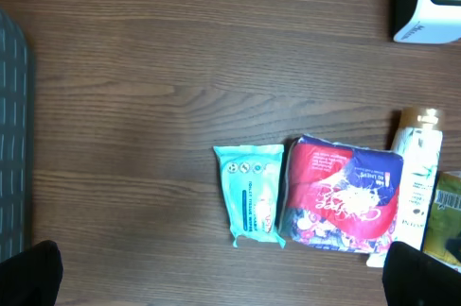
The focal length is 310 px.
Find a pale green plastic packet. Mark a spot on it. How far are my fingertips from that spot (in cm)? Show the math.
Where the fingertips would meet: pixel (214, 259), depth ~ 9.5 cm
Pale green plastic packet: pixel (250, 162), depth ~ 38.0 cm
Ahead = object depth - fingertip depth = 38.0 - 9.5 = 28.5 cm
Right of the fingertips ~ 4.2 cm
Down from the fingertips ~ -1.8 cm
Total distance = sqrt(ahead**2 + right**2 + down**2) = sqrt(28.5**2 + 4.2**2 + (-1.8)**2) = 28.9 cm
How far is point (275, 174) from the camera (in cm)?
37.7
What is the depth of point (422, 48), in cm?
41.9
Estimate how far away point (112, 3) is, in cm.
40.1
